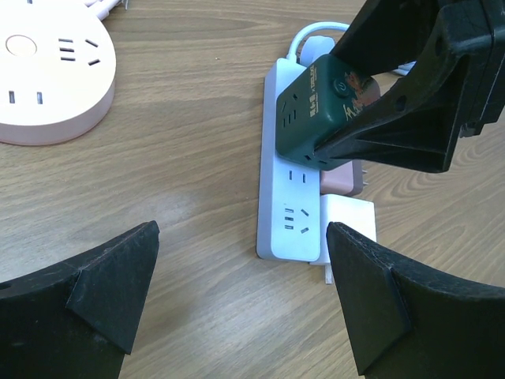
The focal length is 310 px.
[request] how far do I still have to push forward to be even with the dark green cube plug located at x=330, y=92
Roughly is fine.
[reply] Roughly 3 inches.
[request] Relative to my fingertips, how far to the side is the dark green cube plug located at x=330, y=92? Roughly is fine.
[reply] 2 inches right.
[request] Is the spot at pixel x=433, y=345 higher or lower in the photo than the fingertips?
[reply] Lower.
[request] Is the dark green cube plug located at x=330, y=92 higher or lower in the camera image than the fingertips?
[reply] Higher.
